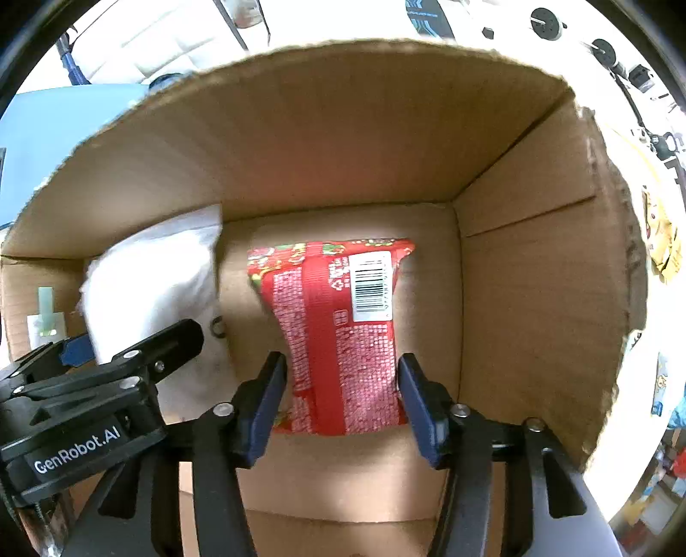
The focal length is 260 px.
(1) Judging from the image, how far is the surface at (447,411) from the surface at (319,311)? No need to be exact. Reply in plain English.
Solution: From the surface at (447,411) to the surface at (319,311) it is 7 cm.
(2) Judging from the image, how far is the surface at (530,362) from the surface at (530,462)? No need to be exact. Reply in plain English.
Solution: From the surface at (530,362) to the surface at (530,462) it is 4 cm.
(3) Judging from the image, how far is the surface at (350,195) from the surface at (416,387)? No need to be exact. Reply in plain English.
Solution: From the surface at (350,195) to the surface at (416,387) it is 9 cm.
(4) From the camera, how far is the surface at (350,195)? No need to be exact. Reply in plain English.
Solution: From the lens, the surface at (350,195) is about 13 cm away.
